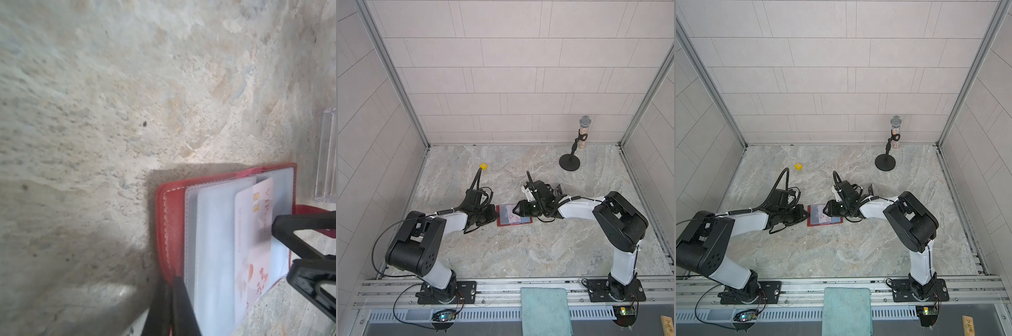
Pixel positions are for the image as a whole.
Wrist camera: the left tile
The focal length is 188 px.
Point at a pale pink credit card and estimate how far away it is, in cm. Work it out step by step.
Pixel: (253, 232)
Opposite edges: (251, 305), (254, 184)
Span in the image = √((254 − 251)² + (305 − 184)²) = 121 px
Physical span ≈ 8.8 cm
Depth = focal length × physical span ÷ span in the image = 188 × 8.8 ÷ 121 = 13.7 cm
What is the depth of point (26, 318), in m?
0.061
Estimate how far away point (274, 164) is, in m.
0.157
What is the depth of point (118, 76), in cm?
7.1
